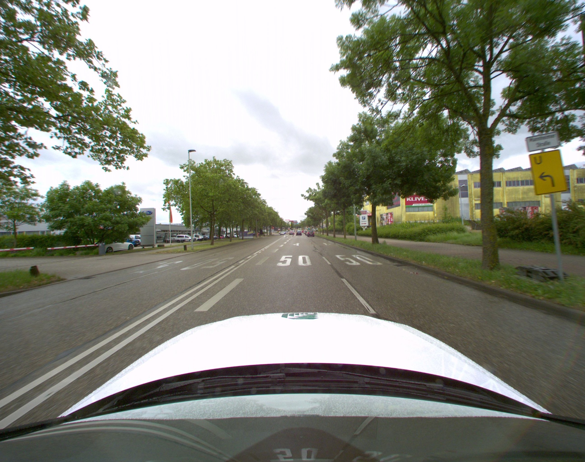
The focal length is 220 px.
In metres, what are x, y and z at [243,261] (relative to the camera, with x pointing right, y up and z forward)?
(-2.72, -1.61, 11.26)

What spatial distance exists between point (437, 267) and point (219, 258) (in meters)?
11.3

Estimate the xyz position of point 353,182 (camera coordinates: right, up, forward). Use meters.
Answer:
(3.94, 3.22, 15.21)

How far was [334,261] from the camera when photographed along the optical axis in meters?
10.6

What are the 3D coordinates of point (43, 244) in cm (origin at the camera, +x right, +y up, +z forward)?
(-2332, -136, 2015)

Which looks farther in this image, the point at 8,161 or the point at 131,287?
the point at 8,161

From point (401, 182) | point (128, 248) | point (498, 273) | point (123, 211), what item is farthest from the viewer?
point (128, 248)

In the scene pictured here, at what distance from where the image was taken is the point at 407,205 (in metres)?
45.5

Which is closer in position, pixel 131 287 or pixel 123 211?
pixel 131 287

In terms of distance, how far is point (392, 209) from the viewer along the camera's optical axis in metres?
51.0

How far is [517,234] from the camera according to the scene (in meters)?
11.9

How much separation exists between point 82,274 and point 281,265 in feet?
31.4

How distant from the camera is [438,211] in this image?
149ft

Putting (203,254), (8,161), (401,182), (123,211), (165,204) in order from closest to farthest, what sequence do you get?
(8,161)
(401,182)
(203,254)
(123,211)
(165,204)

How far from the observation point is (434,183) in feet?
41.6

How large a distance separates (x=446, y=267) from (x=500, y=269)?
172 cm

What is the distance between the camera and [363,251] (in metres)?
15.6

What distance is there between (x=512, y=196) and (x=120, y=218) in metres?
66.0

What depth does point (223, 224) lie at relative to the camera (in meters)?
43.4

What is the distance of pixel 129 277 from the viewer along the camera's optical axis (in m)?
8.87

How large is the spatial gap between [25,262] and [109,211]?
6.50m

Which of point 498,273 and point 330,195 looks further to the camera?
point 330,195

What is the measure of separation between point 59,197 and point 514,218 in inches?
1300
